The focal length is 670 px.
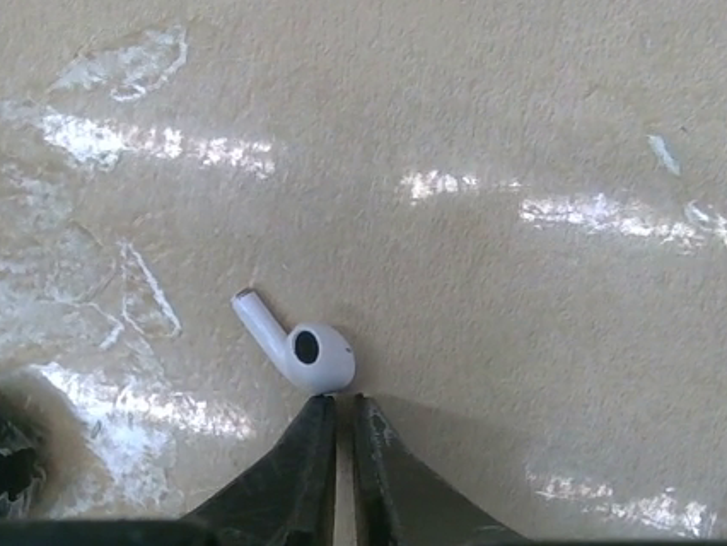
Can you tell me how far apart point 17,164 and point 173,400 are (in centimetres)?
6.7

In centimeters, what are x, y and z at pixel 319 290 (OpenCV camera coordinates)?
(-1.0, 0.4, 15.1)

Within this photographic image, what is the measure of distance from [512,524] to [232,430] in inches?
2.66

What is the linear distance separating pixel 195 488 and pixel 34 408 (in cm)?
4.5

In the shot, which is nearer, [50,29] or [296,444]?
[296,444]

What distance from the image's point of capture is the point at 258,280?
153mm

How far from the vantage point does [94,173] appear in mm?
156

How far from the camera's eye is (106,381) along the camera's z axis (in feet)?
0.52

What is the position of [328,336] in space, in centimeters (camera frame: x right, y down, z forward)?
(-0.8, 1.4, 14.6)

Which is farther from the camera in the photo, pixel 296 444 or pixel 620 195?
pixel 620 195

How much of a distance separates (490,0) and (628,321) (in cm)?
7.3

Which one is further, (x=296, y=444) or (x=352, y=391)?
(x=352, y=391)

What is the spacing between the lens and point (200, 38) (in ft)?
0.50

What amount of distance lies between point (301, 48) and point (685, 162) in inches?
3.31

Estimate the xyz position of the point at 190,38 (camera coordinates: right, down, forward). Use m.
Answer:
(-0.038, -0.052, 0.152)

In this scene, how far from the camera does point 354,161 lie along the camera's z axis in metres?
0.15

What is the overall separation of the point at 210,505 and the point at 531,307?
86mm

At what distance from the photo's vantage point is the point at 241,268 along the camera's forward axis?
6.02 inches

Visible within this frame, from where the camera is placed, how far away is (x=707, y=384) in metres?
0.14

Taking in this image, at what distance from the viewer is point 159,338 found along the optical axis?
0.511ft

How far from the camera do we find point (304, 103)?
150mm
